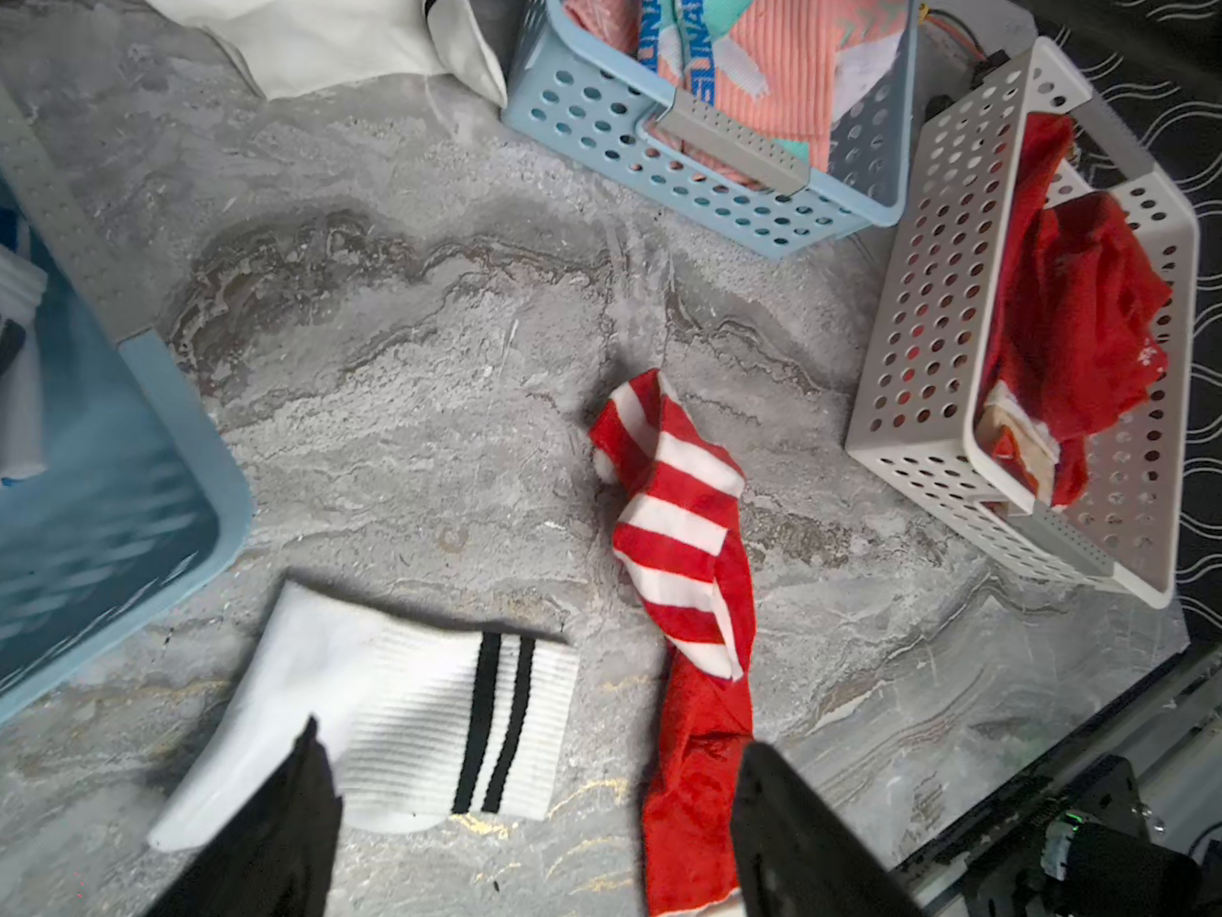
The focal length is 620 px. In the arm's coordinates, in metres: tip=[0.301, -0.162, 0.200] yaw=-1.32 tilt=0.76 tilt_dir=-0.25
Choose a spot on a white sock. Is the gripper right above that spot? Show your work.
White sock: pixel (437, 708)
Spot straight below the gripper: (361, 640)
Offset right in the picture: about 0.034 m
Offset up in the picture: about -0.028 m
Picture right, in the arm's axes = (cos(yaw), sin(yaw)) = (cos(-1.32), sin(-1.32)) = (0.248, -0.969)
Picture up, in the arm's axes = (-sin(yaw), cos(yaw)) = (0.969, 0.248)
Move = offset right * picture right + offset up * picture up = 0.034 * (0.248, -0.969) + (-0.028) * (0.969, 0.248) = (-0.019, -0.040) m
New position = tip + move = (0.301, -0.162) + (-0.019, -0.040) = (0.282, -0.202) m
Distance to move = sqrt((-0.019)^2 + (-0.040)^2) = 0.044 m
Lined up (within 0.02 m)? 0.044 >= 0.02, so no
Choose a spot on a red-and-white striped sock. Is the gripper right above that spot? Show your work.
Red-and-white striped sock: pixel (676, 540)
Spot straight below the gripper: (361, 640)
Offset right in the picture: about 0.141 m
Offset up in the picture: about 0.038 m
Picture right, in the arm's axes = (cos(yaw), sin(yaw)) = (cos(-1.32), sin(-1.32)) = (0.248, -0.969)
Picture up, in the arm's axes = (-sin(yaw), cos(yaw)) = (0.969, 0.248)
Move = offset right * picture right + offset up * picture up = 0.141 * (0.248, -0.969) + 0.038 * (0.969, 0.248) = (0.072, -0.127) m
New position = tip + move = (0.301, -0.162) + (0.072, -0.127) = (0.373, -0.289) m
Distance to move = sqrt(0.072^2 + (-0.127)^2) = 0.146 m
Lined up (within 0.02 m)? 0.146 >= 0.02, so no
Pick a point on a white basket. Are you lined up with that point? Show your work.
White basket: pixel (987, 513)
Spot straight below the gripper: (361, 640)
Offset right in the picture: about 0.359 m
Offset up in the picture: about 0.054 m
Picture right, in the arm's axes = (cos(yaw), sin(yaw)) = (cos(-1.32), sin(-1.32)) = (0.248, -0.969)
Picture up, in the arm's axes = (-sin(yaw), cos(yaw)) = (0.969, 0.248)
Move = offset right * picture right + offset up * picture up = 0.359 * (0.248, -0.969) + 0.054 * (0.969, 0.248) = (0.141, -0.334) m
New position = tip + move = (0.301, -0.162) + (0.141, -0.334) = (0.442, -0.496) m
Distance to move = sqrt(0.141^2 + (-0.334)^2) = 0.363 m
Lined up (within 0.02 m)? 0.363 >= 0.02, so no
